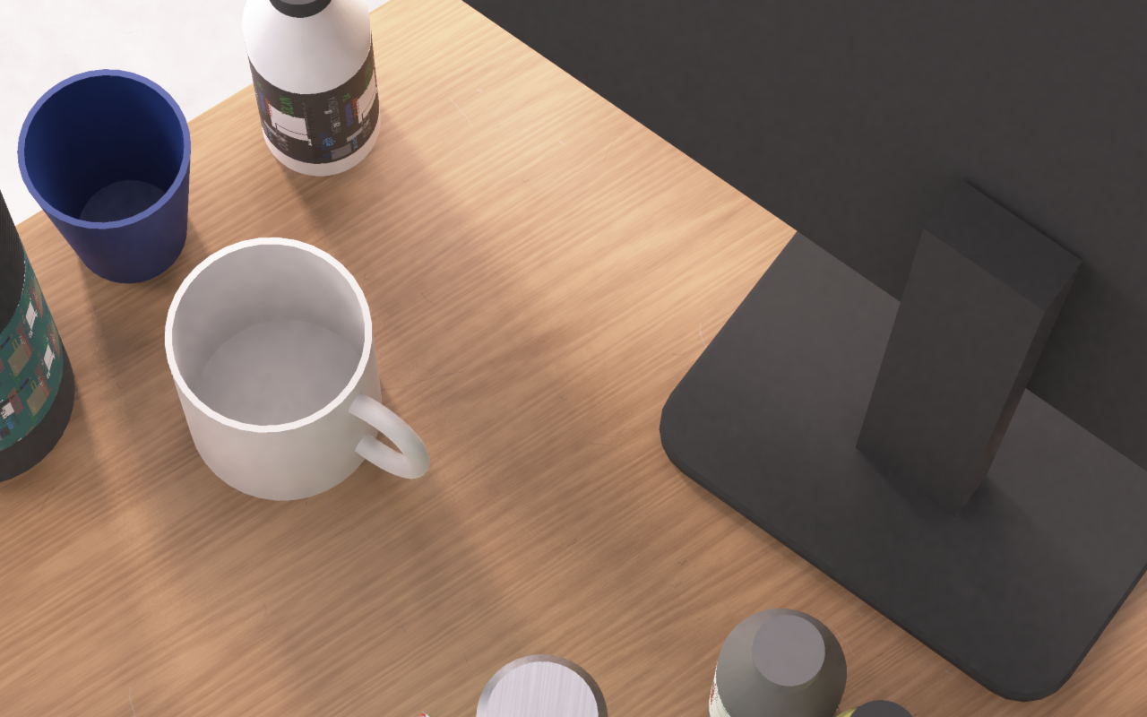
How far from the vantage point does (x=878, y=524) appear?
4.789 ft

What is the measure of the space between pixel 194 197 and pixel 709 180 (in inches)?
9.49

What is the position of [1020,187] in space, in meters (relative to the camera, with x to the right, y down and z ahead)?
(0.165, -0.063, 1.200)

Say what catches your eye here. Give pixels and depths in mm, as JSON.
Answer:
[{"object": "bottle", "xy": [779, 668], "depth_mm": 1329}, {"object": "cup", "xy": [111, 171], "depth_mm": 1507}]

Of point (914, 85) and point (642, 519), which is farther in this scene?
point (642, 519)

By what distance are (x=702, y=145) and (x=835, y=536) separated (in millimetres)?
202

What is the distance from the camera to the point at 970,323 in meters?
1.26

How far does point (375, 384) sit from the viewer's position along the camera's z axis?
143.6 centimetres

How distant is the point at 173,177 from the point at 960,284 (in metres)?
0.42

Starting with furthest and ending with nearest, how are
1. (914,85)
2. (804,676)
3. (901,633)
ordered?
(901,633) > (804,676) > (914,85)

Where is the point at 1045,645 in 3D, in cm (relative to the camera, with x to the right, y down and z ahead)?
(20.9, 12.8, 144.2)

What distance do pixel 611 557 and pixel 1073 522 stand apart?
20.9cm

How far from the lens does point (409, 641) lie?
1449 millimetres

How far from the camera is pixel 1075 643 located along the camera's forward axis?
1443 millimetres

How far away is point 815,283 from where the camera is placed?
4.913 feet

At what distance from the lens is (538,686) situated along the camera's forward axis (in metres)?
1.31

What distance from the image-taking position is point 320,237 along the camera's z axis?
1.51 meters

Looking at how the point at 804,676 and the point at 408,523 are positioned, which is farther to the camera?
the point at 408,523
